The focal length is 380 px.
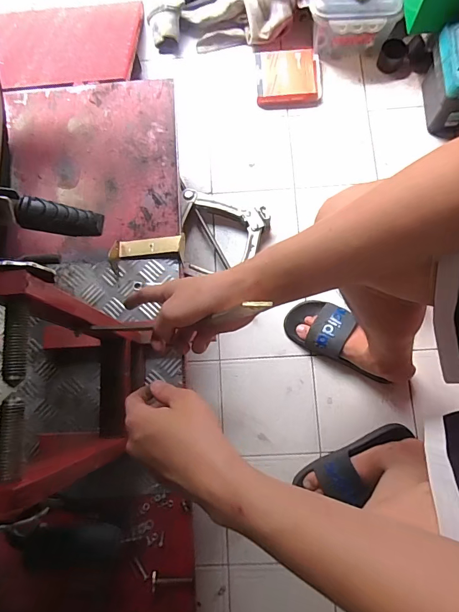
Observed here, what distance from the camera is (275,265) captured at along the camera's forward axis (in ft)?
1.086

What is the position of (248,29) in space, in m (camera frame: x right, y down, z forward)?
(0.046, -0.681, 0.940)

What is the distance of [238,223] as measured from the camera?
87.2 centimetres

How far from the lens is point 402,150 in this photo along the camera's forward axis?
0.913 metres

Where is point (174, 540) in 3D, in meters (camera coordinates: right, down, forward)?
(-0.086, 0.367, 0.598)

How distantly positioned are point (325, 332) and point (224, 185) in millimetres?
419

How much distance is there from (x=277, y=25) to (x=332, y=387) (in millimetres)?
858

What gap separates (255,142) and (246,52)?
0.237 metres

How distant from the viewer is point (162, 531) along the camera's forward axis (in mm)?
600

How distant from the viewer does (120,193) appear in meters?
0.716

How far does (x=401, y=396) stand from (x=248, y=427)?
321mm

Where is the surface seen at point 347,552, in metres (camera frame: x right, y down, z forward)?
(0.075, 0.157, 0.243)

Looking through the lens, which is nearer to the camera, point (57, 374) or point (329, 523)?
point (329, 523)

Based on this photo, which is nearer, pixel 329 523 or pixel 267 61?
pixel 329 523

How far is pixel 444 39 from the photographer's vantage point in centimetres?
77.4

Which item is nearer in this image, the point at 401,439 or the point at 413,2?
the point at 401,439

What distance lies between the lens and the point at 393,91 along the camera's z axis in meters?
0.917

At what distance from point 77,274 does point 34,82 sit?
432 millimetres

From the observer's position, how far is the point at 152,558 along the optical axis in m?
0.576

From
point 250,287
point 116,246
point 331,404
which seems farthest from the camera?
point 331,404

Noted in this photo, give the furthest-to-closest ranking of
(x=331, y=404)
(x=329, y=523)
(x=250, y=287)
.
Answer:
(x=331, y=404) > (x=250, y=287) > (x=329, y=523)

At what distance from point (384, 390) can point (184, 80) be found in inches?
34.39

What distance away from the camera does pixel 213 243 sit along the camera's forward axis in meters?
0.845
